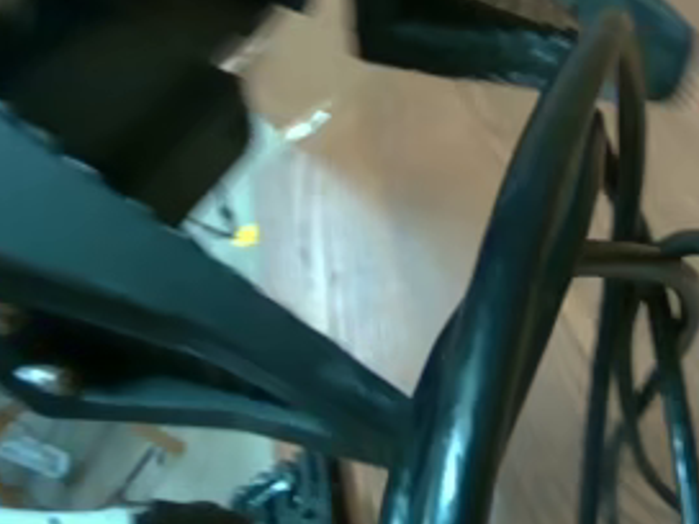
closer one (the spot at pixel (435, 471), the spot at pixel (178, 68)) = the spot at pixel (435, 471)
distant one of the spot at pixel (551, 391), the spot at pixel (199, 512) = the spot at pixel (551, 391)
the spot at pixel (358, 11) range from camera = 0.175 m
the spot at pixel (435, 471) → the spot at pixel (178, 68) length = 0.109 m
